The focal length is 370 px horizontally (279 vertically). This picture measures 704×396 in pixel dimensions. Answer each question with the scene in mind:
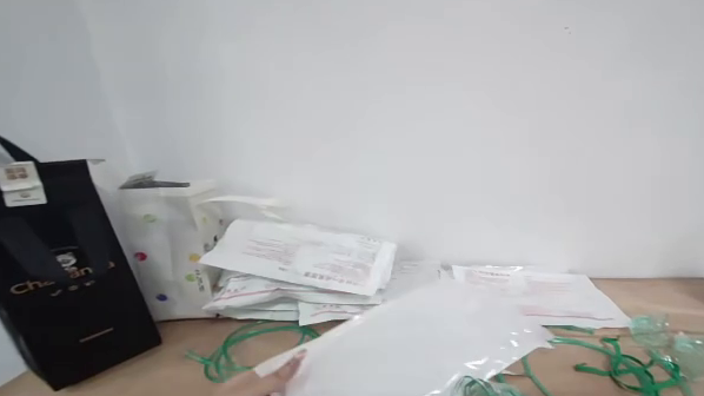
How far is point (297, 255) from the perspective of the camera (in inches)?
21.65

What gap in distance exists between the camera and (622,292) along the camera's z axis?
544 millimetres

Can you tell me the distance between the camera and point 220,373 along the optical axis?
1.527ft

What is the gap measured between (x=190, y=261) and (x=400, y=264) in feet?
1.040

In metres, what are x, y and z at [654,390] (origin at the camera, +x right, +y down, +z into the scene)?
(0.316, 0.268, 0.333)

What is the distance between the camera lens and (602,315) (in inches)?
18.95

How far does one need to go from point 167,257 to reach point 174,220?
0.236ft

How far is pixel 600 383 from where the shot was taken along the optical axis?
36.4 centimetres

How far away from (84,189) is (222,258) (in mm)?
188

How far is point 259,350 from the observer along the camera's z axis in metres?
0.507

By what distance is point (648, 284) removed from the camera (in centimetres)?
55.7

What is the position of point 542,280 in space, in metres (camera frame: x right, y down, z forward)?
(0.328, 0.190, 0.586)

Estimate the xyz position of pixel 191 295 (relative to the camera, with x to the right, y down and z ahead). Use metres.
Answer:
(-0.227, 0.191, 0.585)

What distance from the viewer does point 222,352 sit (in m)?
0.504

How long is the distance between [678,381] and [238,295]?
548 millimetres

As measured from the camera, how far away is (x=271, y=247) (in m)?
0.553
